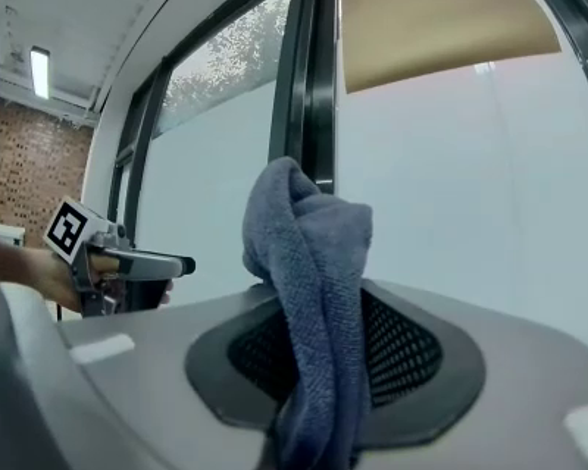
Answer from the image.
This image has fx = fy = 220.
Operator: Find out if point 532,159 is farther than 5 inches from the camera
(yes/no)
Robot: Yes
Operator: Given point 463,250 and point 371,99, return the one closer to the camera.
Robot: Point 463,250
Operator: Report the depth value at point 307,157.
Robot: 22.5 inches
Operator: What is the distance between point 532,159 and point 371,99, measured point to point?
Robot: 16.3 inches
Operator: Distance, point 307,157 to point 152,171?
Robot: 55.2 inches
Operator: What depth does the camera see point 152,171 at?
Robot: 57.6 inches
